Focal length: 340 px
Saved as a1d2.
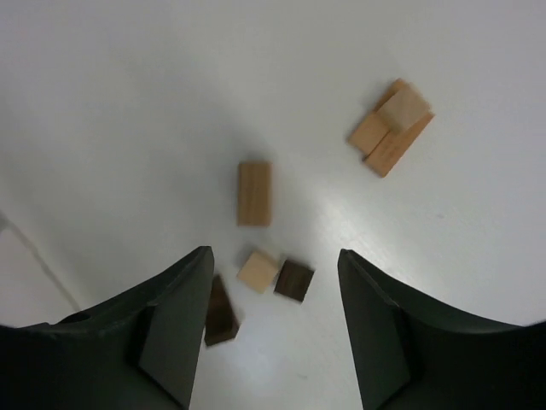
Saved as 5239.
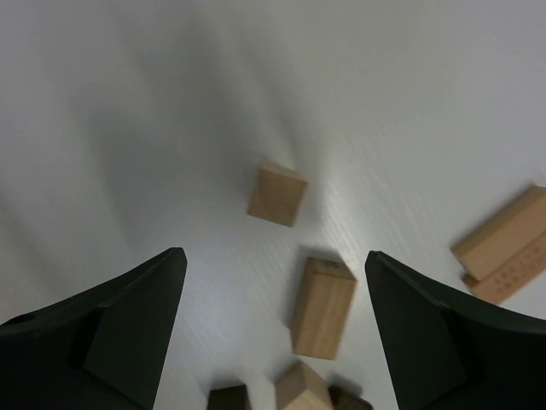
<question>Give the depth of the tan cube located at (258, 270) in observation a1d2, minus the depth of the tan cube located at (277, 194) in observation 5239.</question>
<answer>12.7 cm.</answer>
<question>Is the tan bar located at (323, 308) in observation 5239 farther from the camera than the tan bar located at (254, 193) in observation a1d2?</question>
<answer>No.</answer>
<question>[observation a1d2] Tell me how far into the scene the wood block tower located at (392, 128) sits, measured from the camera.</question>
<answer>31.1 cm.</answer>
